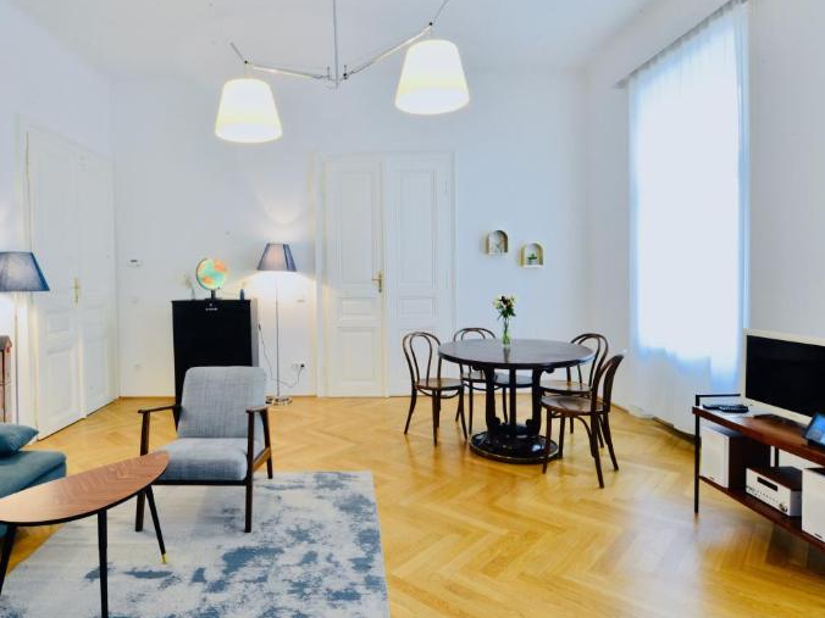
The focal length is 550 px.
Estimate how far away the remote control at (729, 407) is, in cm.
289.1
